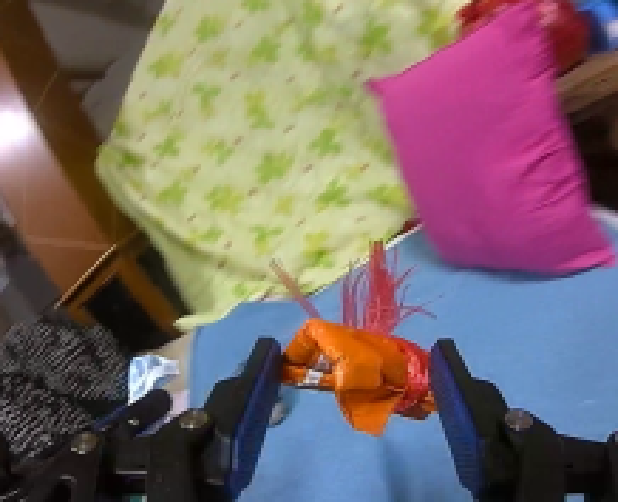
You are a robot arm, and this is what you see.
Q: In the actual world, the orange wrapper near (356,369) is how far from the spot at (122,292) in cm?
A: 134.7cm
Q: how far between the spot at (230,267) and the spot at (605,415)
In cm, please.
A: 120.6cm
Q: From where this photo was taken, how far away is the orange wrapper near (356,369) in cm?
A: 11.6cm
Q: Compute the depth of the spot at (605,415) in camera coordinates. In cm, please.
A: 27.8cm
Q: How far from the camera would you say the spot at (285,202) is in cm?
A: 123.0cm
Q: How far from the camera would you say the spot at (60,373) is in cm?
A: 94.1cm
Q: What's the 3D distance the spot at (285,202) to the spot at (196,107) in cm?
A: 45.9cm
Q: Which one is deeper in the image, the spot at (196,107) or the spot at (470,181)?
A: The spot at (196,107)
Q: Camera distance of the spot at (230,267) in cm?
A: 133.3cm
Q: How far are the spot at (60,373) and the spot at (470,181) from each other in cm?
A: 117.4cm
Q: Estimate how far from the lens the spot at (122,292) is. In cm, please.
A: 126.7cm
